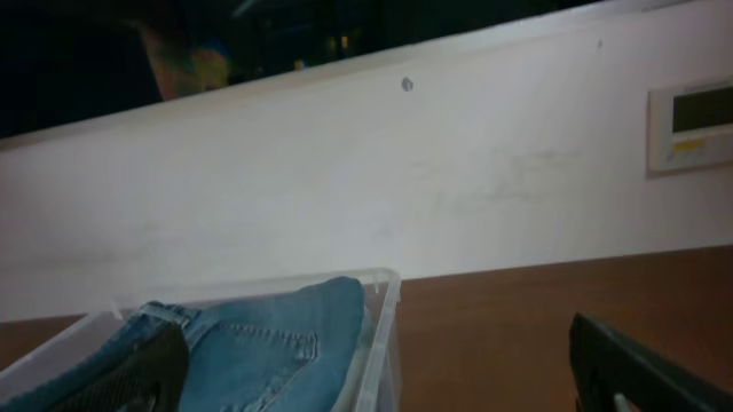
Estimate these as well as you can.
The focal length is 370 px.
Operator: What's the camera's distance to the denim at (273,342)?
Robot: Close to 36.4 cm.
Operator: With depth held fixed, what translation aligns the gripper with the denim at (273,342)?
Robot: 9.0 cm left and 20.3 cm down, roughly.
